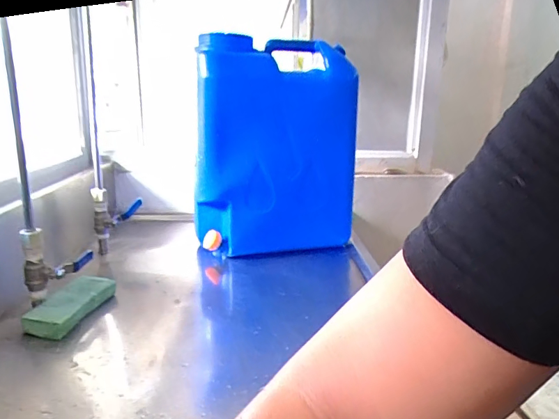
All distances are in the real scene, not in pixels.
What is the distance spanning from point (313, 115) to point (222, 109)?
7.22 inches

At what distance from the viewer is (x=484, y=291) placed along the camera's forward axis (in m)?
0.191

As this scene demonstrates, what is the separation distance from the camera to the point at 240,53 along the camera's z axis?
76.9 cm

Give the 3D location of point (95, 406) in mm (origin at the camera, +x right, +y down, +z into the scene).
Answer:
(-195, 209, 463)

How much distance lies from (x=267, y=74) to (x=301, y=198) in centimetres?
25.0

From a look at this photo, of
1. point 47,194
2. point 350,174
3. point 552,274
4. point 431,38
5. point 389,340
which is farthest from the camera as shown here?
point 431,38

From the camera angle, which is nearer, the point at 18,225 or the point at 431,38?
the point at 18,225

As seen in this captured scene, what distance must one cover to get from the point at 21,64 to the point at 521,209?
133.6 centimetres

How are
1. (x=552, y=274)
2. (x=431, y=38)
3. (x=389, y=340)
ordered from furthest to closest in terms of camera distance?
(x=431, y=38) > (x=389, y=340) > (x=552, y=274)

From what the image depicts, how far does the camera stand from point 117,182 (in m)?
1.109

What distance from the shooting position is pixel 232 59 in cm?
75.8

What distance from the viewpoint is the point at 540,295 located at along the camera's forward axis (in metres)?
0.183

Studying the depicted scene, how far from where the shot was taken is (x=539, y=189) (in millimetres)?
184

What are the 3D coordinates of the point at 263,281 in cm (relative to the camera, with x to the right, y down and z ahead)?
(-2.9, 13.2, 79.9)

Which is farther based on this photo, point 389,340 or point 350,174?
point 350,174

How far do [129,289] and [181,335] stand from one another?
36.6 cm

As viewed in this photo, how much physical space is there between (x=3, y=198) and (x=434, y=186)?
97.6 cm

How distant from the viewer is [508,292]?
0.188 metres

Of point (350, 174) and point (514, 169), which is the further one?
point (350, 174)

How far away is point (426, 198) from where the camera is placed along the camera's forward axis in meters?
1.174

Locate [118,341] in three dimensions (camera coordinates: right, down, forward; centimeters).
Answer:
(-21.8, 17.8, 59.1)

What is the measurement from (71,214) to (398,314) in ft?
2.764

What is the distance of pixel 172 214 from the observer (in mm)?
1141
